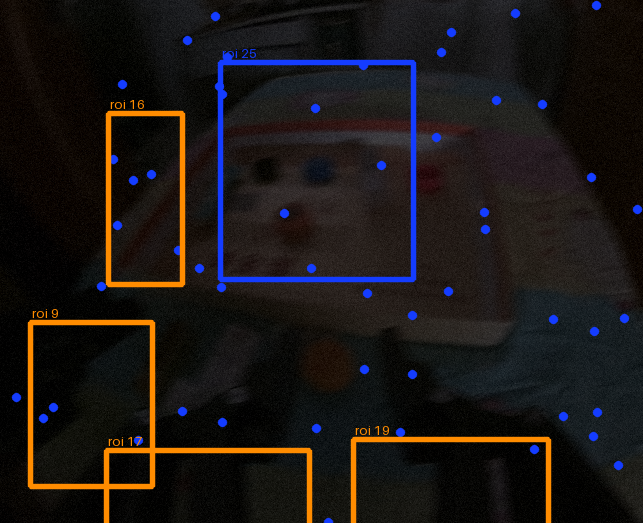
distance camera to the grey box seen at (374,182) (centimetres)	25
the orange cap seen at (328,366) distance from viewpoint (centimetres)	17
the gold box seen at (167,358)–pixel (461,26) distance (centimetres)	215
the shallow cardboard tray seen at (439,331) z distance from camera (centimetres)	16
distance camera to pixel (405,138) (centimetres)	31
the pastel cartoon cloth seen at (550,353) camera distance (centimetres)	15
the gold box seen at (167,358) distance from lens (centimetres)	18
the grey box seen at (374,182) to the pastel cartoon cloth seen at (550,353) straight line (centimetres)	19
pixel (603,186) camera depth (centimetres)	51
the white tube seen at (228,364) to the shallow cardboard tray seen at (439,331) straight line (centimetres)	13
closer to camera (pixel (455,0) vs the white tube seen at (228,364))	white tube seen at (228,364)
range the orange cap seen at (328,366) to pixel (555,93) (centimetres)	129
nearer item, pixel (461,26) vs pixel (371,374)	pixel (371,374)
